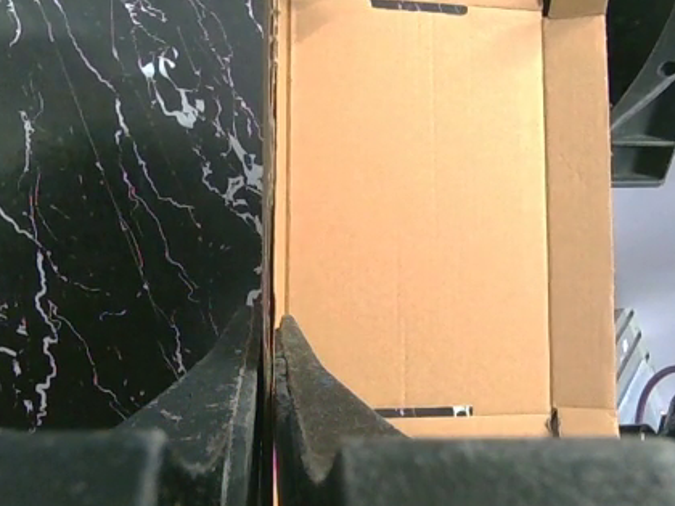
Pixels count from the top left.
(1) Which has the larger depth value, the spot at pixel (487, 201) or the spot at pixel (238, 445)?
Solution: The spot at pixel (487, 201)
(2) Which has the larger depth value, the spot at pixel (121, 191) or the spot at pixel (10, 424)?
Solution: The spot at pixel (121, 191)
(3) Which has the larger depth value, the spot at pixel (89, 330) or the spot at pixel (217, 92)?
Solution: The spot at pixel (217, 92)
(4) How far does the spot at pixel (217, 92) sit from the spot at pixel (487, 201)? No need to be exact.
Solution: 7 inches
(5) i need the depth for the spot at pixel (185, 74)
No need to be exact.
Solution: 13 inches
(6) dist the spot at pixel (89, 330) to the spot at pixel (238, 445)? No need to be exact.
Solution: 8 inches
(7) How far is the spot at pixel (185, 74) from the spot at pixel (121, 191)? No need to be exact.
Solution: 3 inches
